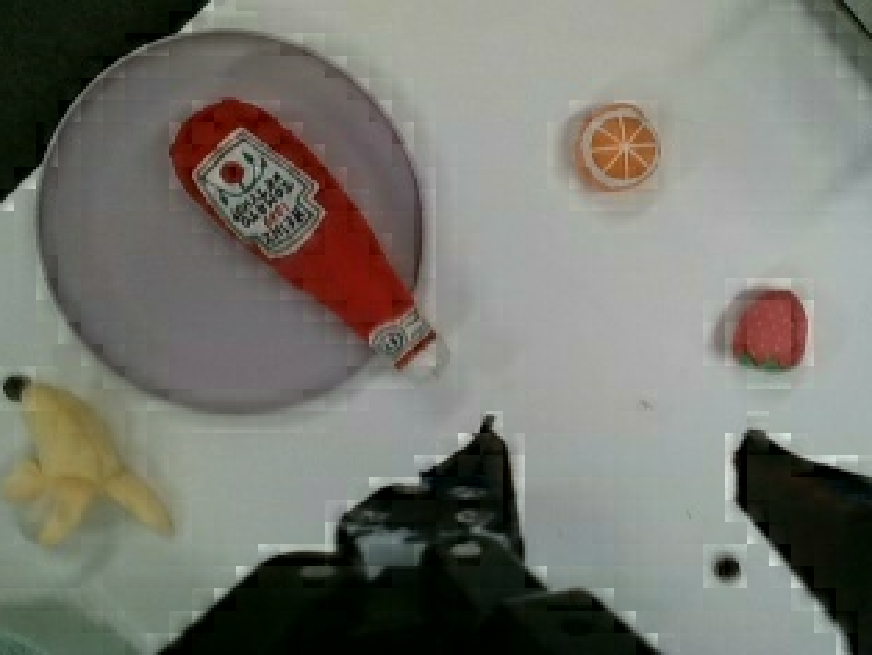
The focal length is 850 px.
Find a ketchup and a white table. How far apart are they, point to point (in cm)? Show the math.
Ketchup: pixel (295, 226), depth ≈ 50.4 cm
White table: pixel (581, 309), depth ≈ 55.6 cm
Difference in the image plane ≈ 18.3 cm
Depth difference = 55.6 − 50.4 = 5.2 cm
Straight-line distance = √(difference in the image plane² + depth difference²) = √(18.3² + 5.2²) = 19.0 cm
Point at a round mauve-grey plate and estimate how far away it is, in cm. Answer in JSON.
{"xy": [120, 323], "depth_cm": 54.2}
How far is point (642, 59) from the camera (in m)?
0.558
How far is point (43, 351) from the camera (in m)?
0.543
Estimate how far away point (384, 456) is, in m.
0.553
